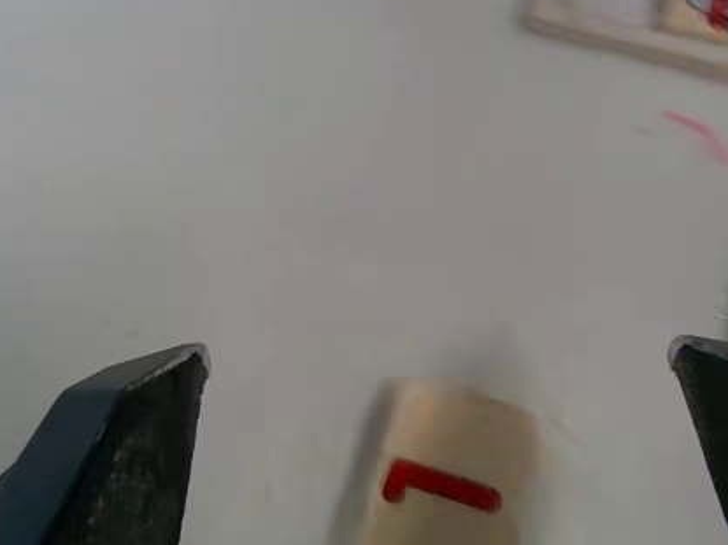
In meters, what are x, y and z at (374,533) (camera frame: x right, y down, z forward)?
(0.002, 0.046, 0.119)

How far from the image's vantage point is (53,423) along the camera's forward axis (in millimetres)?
70

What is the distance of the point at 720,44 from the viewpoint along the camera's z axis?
0.194 meters

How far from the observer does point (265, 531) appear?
0.392 ft

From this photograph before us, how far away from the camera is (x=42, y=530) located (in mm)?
57

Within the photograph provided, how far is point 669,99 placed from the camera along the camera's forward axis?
0.185m

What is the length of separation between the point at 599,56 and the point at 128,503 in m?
0.174

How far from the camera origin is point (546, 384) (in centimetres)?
13.6

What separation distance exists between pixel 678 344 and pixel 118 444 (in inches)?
3.05

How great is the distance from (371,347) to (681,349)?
0.061m

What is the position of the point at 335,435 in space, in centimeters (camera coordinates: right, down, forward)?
(-0.5, 3.1, 13.0)

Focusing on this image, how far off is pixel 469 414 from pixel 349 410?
0.023 meters

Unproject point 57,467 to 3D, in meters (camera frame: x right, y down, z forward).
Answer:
(-0.028, 0.018, 0.064)

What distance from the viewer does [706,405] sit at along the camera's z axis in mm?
91

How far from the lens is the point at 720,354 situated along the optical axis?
0.292 feet

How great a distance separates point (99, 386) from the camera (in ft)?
0.252

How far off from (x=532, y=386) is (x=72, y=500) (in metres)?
0.096
